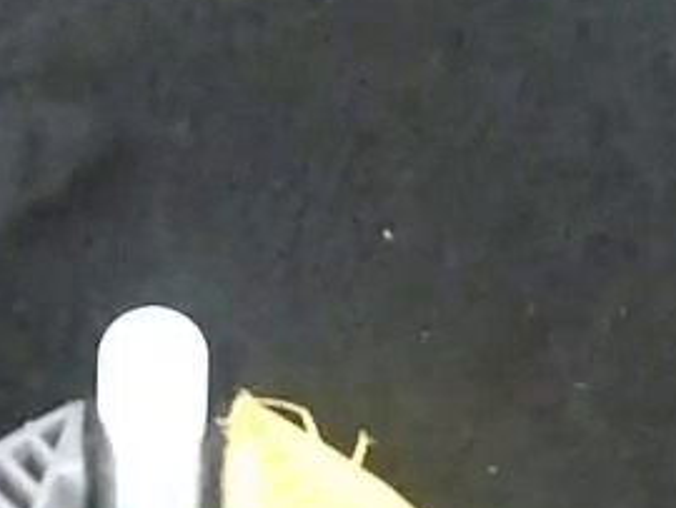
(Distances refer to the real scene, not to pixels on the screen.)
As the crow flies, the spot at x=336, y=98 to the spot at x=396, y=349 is 3.4 centimeters.
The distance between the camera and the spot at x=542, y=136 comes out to 15.6 centimeters.
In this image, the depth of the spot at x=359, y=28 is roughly 14.5 centimeters.
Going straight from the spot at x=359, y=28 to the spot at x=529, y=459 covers 6.3 centimeters.
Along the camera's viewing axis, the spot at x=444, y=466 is 15.8 centimeters out.
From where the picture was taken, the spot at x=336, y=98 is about 14.6 centimeters away.
